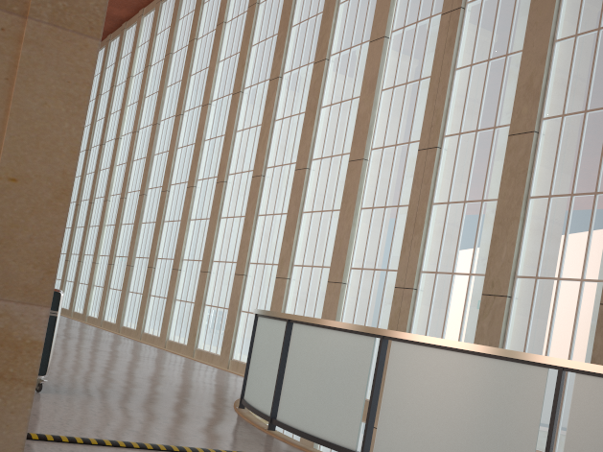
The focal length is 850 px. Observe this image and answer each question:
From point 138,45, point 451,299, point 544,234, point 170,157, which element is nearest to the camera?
point 544,234

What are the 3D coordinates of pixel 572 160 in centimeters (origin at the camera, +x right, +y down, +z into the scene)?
(539, -129, 1693)

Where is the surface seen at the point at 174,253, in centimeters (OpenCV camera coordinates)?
(-532, 118, 3571)

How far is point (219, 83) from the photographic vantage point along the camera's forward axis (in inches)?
1400

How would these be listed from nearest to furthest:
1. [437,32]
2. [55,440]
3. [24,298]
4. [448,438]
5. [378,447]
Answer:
[24,298] → [55,440] → [448,438] → [378,447] → [437,32]

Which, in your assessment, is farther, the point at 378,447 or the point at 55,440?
the point at 378,447

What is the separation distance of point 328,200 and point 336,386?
48.0 feet

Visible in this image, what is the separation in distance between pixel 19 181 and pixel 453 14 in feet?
55.5

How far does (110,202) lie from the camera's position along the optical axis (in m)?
46.9

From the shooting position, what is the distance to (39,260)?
20.8 ft

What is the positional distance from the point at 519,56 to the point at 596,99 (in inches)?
112

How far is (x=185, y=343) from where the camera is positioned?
108ft

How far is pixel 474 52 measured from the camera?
808 inches

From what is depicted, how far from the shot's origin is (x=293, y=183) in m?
27.3

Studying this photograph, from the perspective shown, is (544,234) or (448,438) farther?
(544,234)

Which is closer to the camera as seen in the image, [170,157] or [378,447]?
[378,447]

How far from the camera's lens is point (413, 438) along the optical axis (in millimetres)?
9754

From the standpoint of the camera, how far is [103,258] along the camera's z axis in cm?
4601

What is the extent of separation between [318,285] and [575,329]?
33.0ft

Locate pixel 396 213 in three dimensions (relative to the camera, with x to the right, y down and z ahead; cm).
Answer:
(245, -31, 2196)

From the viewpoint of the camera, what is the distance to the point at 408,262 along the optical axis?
20814mm

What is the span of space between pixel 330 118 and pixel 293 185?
8.11ft

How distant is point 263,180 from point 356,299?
26.7 feet
